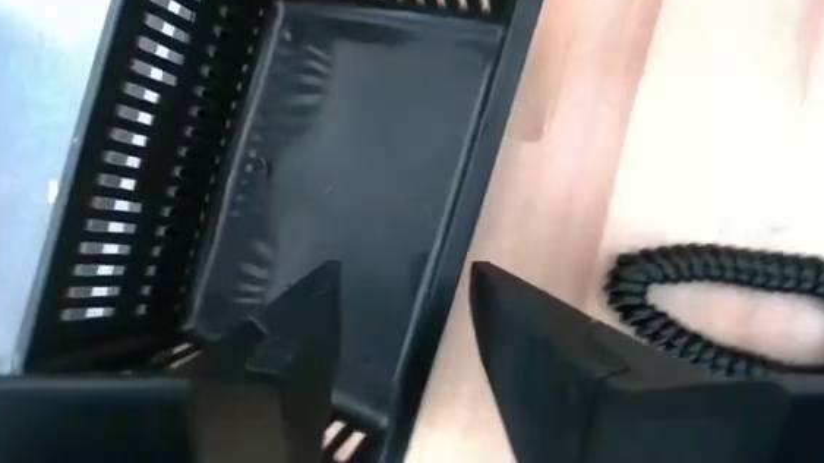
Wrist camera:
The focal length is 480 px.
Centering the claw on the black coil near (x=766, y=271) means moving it 0.085 m to the right and 0.002 m up.
